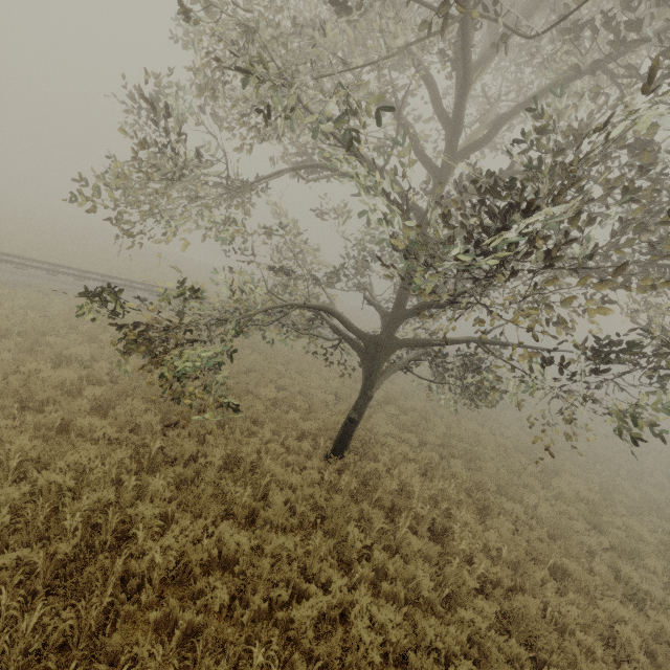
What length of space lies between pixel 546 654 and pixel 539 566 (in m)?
2.64

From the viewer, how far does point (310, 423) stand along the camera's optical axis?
400 inches

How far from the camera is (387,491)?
322 inches

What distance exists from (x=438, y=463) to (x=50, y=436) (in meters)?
9.82

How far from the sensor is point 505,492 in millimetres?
10766

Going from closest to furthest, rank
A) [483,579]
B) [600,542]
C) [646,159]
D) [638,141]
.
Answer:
[646,159] < [638,141] < [483,579] < [600,542]

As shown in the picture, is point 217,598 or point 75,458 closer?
point 217,598

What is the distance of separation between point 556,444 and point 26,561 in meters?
20.6

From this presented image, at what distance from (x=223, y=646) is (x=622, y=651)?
24.1ft

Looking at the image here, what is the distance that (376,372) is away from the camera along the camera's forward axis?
8.92 meters

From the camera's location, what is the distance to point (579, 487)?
12.4 meters

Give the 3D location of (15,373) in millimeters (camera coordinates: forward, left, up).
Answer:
(8727, 8331, -995)

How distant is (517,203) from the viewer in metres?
4.21

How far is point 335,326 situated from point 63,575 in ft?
23.1

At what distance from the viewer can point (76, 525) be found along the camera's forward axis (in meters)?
4.88

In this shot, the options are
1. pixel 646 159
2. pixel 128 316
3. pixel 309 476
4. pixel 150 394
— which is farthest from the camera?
pixel 128 316

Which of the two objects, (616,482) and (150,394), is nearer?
(150,394)

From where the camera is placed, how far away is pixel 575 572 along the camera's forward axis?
793 cm

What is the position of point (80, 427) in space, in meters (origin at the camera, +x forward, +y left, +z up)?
(7.16, 5.45, -1.98)

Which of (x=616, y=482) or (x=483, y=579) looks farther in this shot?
(x=616, y=482)

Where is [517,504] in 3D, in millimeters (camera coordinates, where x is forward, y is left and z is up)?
(9484, -5172, -4787)

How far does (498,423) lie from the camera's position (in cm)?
1716
